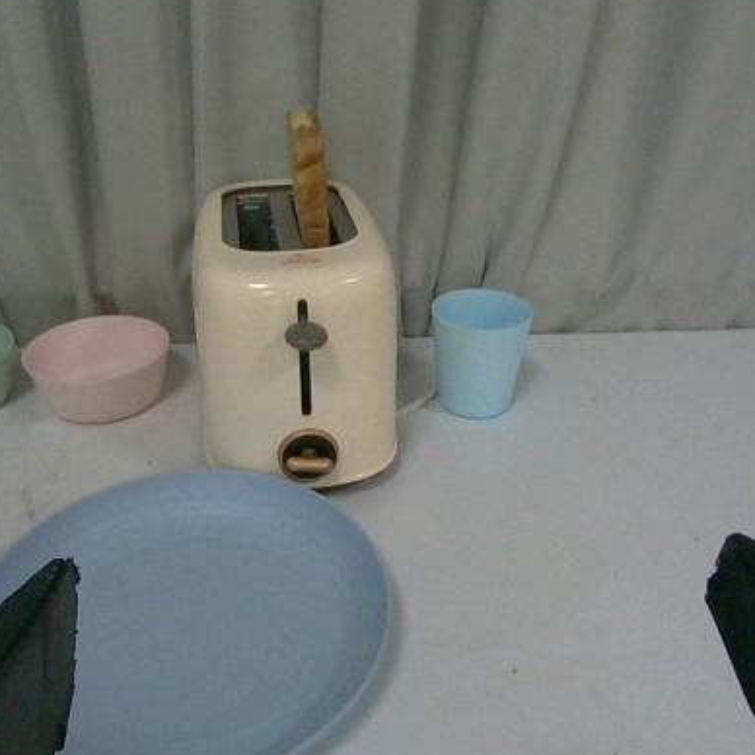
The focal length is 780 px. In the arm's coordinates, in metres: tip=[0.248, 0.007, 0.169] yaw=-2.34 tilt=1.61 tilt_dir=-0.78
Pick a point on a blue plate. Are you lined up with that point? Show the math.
Blue plate: at (193, 623)
Spot straight below the gripper: below the image
Gap right in the image ≈ -0.075 m
Gap up in the image ≈ 0.242 m
Image right, in the arm's axes = (cos(yaw), sin(yaw)) = (cos(-2.34), sin(-2.34)) = (-0.696, -0.718)
Image up, in the arm's axes = (-sin(yaw), cos(yaw)) = (0.718, -0.696)
Move = gap right × image right + gap up × image up = -0.075 × (-0.696, -0.718) + 0.242 × (0.718, -0.696) = (0.226, -0.115) m
Target = tip + move = (0.248, 0.007) + (0.226, -0.115) = (0.474, -0.108) m
Length of the move = √(0.226² + (-0.115)²) = 0.254 m
Lined up (within 0.02 m)? 0.254 ≥ 0.02, so no
